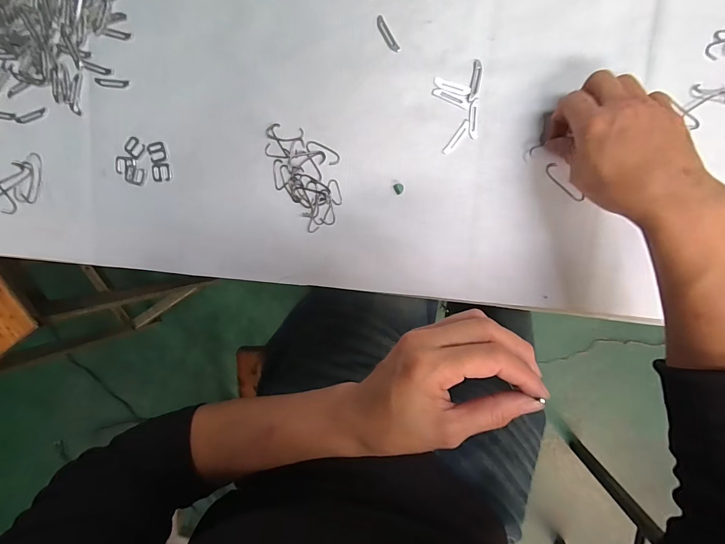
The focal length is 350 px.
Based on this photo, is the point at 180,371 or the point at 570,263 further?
the point at 180,371

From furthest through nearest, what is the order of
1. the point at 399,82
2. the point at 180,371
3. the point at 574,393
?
the point at 180,371, the point at 574,393, the point at 399,82

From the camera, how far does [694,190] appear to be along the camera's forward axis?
0.213 metres

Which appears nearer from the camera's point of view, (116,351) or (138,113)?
(138,113)

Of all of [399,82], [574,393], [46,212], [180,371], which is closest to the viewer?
[399,82]

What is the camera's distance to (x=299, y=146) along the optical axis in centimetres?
32.2

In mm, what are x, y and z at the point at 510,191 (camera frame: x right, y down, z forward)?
(135, -74, 318)

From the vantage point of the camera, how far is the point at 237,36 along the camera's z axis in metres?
0.316

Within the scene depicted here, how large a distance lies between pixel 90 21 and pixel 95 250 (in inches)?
8.31

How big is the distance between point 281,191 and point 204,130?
0.298ft

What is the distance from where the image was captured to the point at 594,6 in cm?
29.9

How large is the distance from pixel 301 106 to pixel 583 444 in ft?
4.236

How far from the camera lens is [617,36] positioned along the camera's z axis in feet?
0.985

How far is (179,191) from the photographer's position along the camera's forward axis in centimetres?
33.8

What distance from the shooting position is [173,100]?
0.325m

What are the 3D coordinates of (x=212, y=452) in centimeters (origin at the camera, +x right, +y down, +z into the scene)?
(-10.6, 12.8, 24.7)

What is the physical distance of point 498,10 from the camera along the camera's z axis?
0.992ft

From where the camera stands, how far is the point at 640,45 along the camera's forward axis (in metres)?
0.299

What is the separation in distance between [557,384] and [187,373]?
4.188ft

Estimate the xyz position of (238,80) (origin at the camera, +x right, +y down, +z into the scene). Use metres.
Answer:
(-0.114, -0.176, 0.320)

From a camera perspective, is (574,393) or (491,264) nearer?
(491,264)

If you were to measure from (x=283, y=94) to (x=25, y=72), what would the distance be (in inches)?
9.77

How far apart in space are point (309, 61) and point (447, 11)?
128mm
